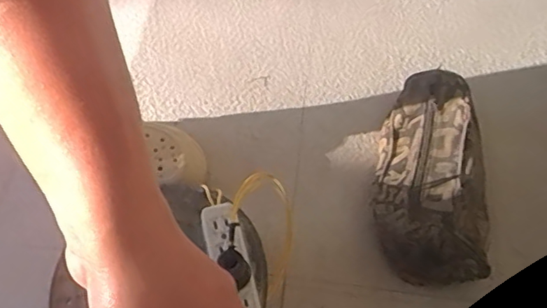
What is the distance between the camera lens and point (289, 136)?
2.648 ft

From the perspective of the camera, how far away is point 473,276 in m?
0.659

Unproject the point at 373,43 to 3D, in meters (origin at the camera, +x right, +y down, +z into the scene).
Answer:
(0.165, -0.183, 0.878)

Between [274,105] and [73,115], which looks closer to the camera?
[73,115]

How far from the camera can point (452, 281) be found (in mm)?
668

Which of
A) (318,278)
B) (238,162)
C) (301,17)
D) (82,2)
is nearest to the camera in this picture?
(82,2)

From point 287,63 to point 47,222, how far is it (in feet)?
1.448

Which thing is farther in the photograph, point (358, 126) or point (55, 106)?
point (358, 126)

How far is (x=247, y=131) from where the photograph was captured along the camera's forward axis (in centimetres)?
81.4

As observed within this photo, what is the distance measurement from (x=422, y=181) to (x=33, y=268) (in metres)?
0.546

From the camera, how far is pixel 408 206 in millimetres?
667

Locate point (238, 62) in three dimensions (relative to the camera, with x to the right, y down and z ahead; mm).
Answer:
(-58, -151, 880)

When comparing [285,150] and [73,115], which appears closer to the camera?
[73,115]

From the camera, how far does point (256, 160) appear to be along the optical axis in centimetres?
79.0

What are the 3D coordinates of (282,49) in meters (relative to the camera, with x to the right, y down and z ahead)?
(0.016, -0.175, 0.891)

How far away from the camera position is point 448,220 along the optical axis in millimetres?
639

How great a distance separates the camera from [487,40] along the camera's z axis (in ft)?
2.835

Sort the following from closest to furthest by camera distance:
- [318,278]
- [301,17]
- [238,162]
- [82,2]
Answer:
[82,2], [318,278], [238,162], [301,17]

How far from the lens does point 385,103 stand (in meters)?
0.821

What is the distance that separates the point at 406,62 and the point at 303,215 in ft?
1.018

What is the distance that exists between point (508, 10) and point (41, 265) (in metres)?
0.836

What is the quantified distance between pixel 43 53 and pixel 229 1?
775mm

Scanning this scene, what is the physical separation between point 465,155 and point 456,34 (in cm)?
28.0
